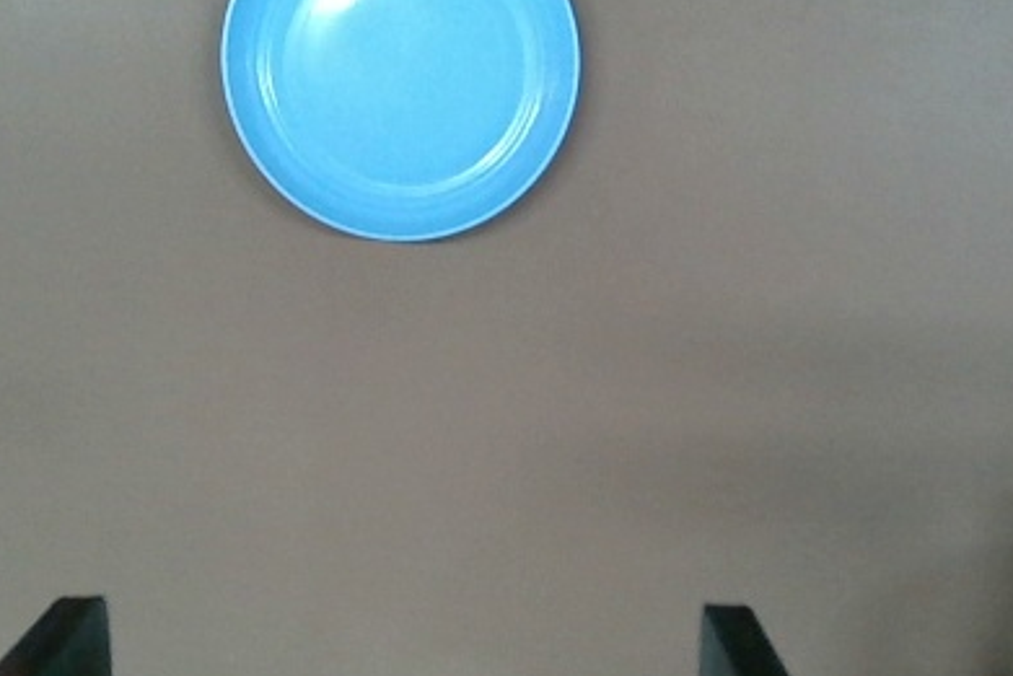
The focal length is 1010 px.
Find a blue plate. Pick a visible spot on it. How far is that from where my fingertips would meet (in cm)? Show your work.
Where the fingertips would meet: at (414, 628), depth ≈ 16.4 cm
Blue plate: at (402, 32), depth ≈ 57.1 cm
Ahead = object depth − fingertip depth = 57.1 − 16.4 = 40.7 cm
Right of the fingertips ≈ -3.4 cm
Down from the fingertips ≈ -19.1 cm
Total distance = √(ahead² + right² + down²) = √(40.7² + (-3.4)² + (-19.1)²) = 45.1 cm
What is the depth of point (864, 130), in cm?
59.1
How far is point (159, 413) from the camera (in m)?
0.614
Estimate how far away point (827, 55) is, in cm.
58.3
